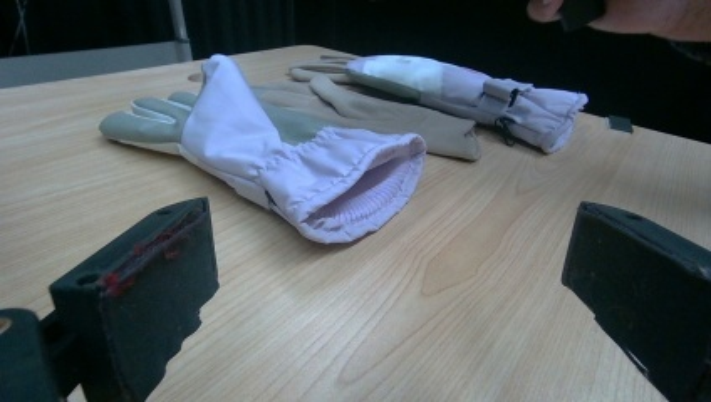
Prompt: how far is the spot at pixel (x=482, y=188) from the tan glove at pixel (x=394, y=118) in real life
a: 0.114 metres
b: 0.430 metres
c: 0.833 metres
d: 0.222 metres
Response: a

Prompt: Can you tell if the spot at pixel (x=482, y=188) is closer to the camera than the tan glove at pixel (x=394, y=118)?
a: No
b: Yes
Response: b

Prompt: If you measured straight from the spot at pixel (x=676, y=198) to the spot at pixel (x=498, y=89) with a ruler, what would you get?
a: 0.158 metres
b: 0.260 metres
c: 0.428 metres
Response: a

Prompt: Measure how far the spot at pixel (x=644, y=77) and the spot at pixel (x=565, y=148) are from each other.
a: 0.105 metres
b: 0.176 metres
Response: b

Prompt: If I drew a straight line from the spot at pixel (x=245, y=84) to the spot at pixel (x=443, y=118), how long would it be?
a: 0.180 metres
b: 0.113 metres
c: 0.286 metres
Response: a

